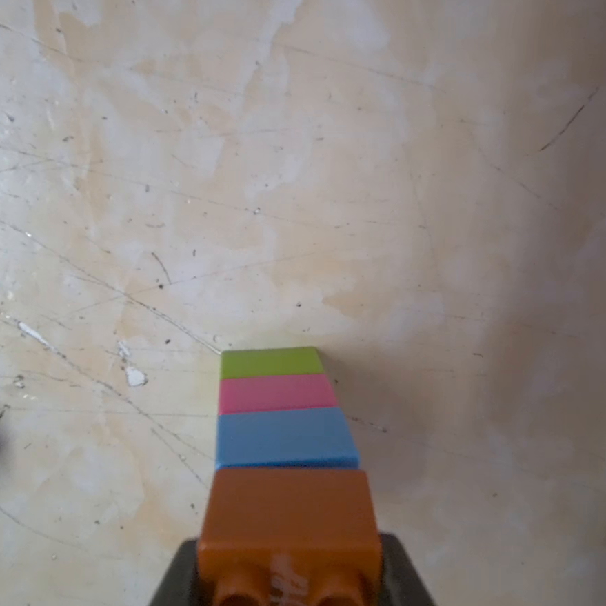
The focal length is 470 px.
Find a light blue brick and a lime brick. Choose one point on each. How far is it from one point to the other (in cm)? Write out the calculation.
Light blue brick: pixel (285, 436), depth ≈ 10.8 cm
Lime brick: pixel (268, 363), depth ≈ 14.3 cm
Offset in the image plane ≈ 1.3 cm
Depth offset = 14.3 - 10.8 = 3.5 cm
Straight-line distance = sqrt(offset in the image plane^2 + depth offset^2) = sqrt(1.3^2 + 3.5^2) = 3.7 cm
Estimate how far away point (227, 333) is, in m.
0.151
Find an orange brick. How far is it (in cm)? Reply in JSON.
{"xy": [287, 514], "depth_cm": 8.5}
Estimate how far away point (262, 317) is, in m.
0.151
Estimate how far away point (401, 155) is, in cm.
14.2
